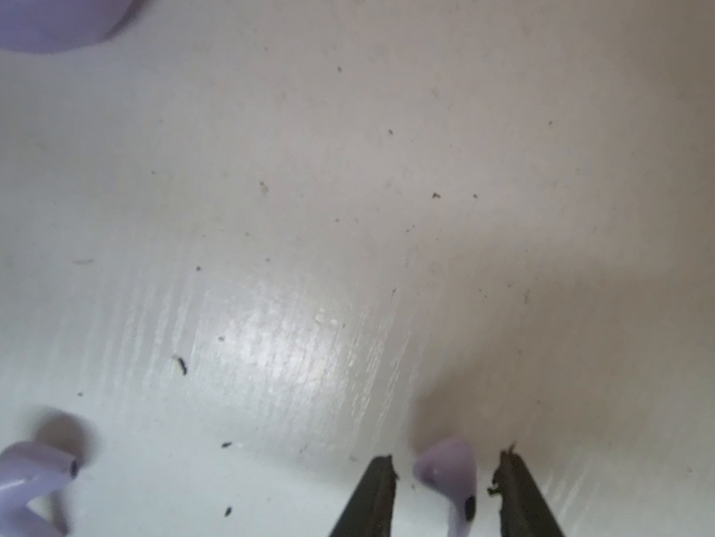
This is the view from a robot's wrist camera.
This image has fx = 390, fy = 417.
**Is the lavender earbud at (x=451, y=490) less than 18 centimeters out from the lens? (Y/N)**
Y

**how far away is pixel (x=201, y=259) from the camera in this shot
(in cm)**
10.9 centimeters

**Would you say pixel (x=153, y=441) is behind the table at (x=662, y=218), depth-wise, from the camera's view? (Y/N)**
Y

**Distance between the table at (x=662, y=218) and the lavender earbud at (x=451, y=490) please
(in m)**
0.086 meters

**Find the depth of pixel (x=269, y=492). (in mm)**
120 millimeters

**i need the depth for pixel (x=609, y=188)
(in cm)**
8.9 centimeters

